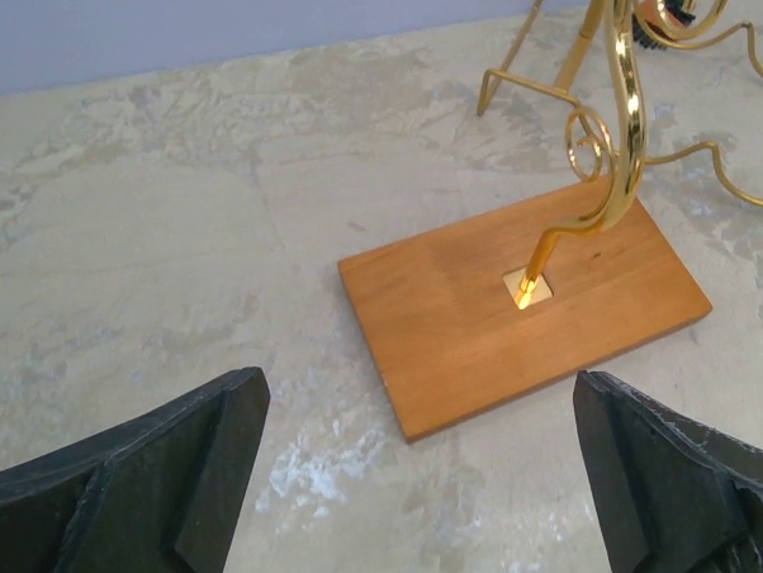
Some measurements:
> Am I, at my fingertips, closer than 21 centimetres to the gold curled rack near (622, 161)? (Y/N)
Y
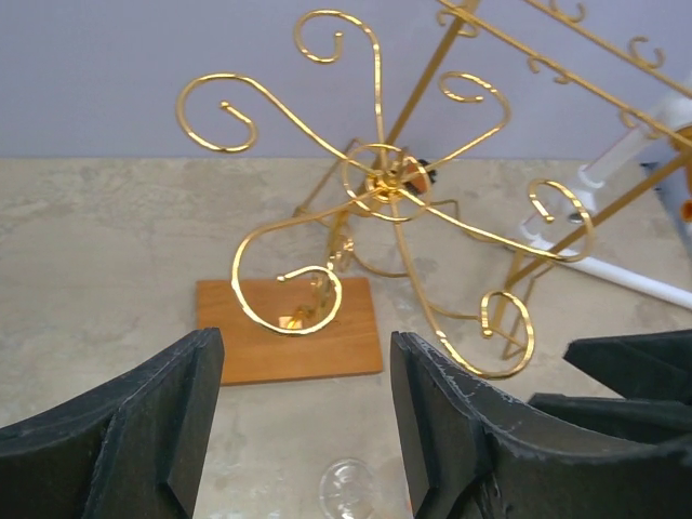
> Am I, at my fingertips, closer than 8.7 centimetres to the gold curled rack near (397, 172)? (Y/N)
N
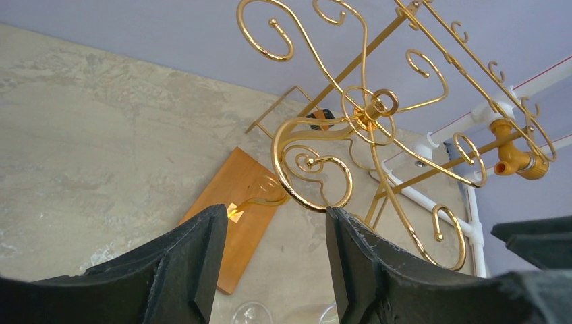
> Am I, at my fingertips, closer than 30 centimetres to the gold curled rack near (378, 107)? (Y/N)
Y
